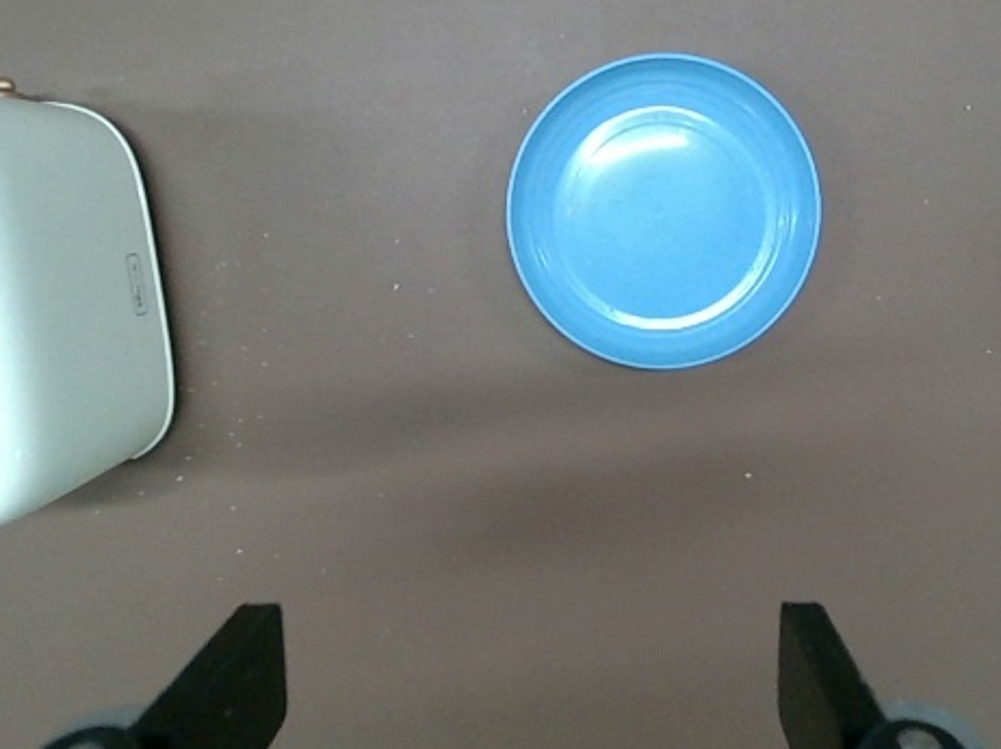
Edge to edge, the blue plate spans 20 cm.
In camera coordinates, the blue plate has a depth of 54 cm.
